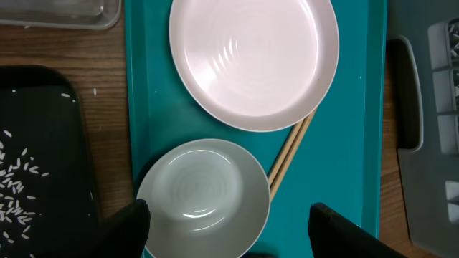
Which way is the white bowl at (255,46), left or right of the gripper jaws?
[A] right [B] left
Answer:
A
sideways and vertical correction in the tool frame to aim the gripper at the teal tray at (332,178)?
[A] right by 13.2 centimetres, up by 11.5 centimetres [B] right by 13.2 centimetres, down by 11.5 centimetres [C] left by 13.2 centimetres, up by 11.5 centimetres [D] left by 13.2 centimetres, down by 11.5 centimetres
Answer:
B
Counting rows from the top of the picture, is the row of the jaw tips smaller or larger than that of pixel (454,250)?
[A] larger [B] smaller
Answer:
B
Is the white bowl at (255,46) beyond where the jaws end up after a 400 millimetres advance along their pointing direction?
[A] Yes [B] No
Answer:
B
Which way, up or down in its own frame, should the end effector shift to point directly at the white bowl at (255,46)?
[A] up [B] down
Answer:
A
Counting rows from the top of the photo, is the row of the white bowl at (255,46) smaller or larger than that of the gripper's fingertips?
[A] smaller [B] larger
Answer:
A
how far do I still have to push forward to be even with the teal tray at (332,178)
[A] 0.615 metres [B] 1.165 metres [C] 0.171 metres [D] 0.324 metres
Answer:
C
